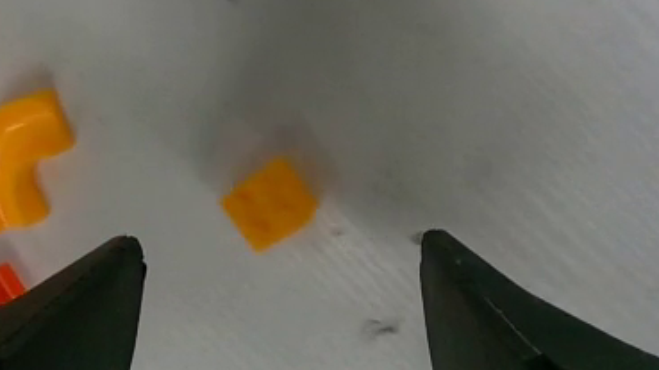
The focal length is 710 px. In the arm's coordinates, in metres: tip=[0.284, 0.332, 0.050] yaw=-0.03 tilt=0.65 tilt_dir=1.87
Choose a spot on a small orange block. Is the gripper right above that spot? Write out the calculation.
Small orange block: pixel (268, 203)
Going straight down, the gripper lands at: (298, 223)
Offset right in the picture: about -0.007 m
Offset up in the picture: about 0.005 m
Picture right, in the arm's axes = (cos(yaw), sin(yaw)) = (cos(-0.03), sin(-0.03)) = (1.000, -0.030)
Picture up, in the arm's axes = (-sin(yaw), cos(yaw)) = (0.030, 1.000)
Move = offset right * picture right + offset up * picture up = -0.007 * (1.000, -0.030) + 0.005 * (0.030, 1.000) = (-0.007, 0.005) m
Target = tip + move = (0.284, 0.332) + (-0.007, 0.005) = (0.277, 0.337) m
Length of the move = sqrt((-0.007)^2 + 0.005^2) = 0.009 m
Lined up (within 0.02 m)? 0.009 < 0.02, so yes
